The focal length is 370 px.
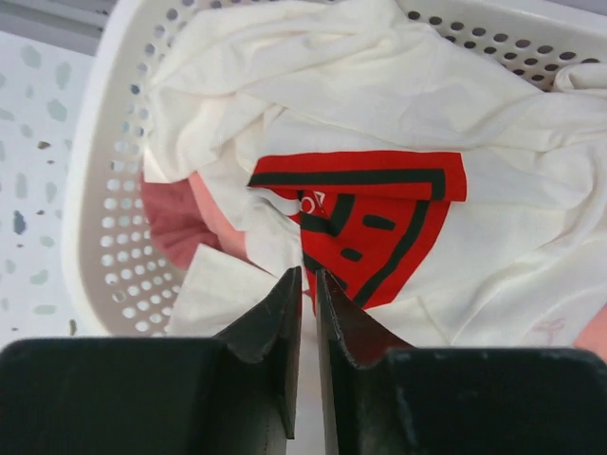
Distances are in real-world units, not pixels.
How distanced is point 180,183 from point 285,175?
0.292 ft

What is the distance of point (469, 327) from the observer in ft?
0.62

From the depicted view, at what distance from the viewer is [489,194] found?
184 millimetres

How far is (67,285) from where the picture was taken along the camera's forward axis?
21.2 cm

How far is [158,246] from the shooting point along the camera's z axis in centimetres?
24.1

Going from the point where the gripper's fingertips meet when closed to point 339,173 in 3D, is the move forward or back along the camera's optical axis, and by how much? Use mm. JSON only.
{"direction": "forward", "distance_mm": 31}

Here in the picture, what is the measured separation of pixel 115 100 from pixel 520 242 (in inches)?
9.03

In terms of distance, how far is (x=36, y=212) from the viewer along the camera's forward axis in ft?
1.00

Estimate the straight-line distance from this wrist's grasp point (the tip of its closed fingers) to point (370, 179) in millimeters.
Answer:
61

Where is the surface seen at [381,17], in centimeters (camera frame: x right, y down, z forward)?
(3.5, -10.8, 18.6)

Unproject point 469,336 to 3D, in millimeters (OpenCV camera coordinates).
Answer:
(81, 53, 190)

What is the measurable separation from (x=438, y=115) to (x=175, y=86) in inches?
5.67

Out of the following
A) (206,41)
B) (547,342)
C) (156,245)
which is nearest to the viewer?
(547,342)

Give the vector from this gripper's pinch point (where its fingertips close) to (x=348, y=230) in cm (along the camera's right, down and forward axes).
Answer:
(2.0, -1.9, 3.5)

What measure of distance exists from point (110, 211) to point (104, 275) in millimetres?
39

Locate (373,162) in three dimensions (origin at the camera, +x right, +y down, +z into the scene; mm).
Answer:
(30, -34, 181)

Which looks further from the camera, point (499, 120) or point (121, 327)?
point (121, 327)

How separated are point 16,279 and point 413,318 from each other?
326mm

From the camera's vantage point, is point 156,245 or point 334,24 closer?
point 334,24

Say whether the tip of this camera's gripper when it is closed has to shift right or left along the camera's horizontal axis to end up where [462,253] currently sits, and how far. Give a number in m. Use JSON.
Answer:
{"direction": "right", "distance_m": 0.077}

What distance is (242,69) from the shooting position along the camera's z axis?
0.20 metres

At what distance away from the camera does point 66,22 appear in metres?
0.30

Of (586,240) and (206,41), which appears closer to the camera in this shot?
(586,240)

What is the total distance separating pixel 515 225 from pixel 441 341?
7.1 centimetres

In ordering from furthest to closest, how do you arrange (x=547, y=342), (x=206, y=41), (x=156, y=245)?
(x=156, y=245) > (x=206, y=41) > (x=547, y=342)

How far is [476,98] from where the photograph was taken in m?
0.19

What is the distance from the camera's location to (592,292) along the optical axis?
0.584 feet
